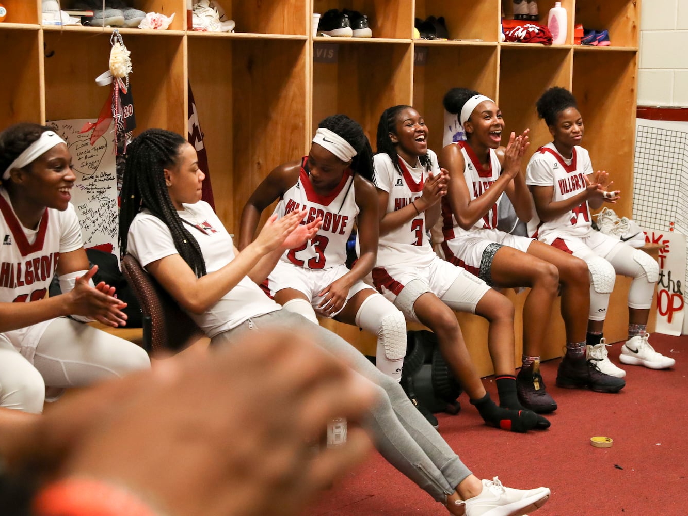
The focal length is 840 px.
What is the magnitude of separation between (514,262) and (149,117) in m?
1.58

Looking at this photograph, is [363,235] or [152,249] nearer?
[152,249]

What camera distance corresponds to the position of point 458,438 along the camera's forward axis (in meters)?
2.96

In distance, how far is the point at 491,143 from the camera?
3.64 metres

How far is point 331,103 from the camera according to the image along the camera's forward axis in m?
4.21

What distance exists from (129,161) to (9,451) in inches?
83.0

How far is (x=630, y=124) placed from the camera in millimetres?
4849

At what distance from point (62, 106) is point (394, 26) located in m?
1.54

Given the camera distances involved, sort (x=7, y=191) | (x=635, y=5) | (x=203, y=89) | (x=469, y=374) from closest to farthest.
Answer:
(x=7, y=191), (x=469, y=374), (x=203, y=89), (x=635, y=5)

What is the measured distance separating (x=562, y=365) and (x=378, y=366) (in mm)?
1131

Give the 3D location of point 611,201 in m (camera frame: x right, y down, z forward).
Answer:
(1.21, -0.25, 3.81)

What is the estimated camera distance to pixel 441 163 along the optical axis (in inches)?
142

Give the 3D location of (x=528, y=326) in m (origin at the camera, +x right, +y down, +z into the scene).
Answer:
(0.76, 0.28, 3.46)

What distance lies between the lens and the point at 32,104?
2.72 meters

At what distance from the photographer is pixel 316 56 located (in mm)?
4078

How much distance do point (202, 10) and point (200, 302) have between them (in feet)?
4.78

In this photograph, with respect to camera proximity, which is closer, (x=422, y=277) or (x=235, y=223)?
(x=422, y=277)

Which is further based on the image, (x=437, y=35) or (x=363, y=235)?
(x=437, y=35)

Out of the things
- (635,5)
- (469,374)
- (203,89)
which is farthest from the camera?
(635,5)

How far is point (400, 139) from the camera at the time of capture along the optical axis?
11.1 feet

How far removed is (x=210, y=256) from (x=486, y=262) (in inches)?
57.0

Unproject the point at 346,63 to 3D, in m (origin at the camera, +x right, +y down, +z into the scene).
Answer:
(0.01, -0.96, 4.16)

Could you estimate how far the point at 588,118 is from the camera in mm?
5067
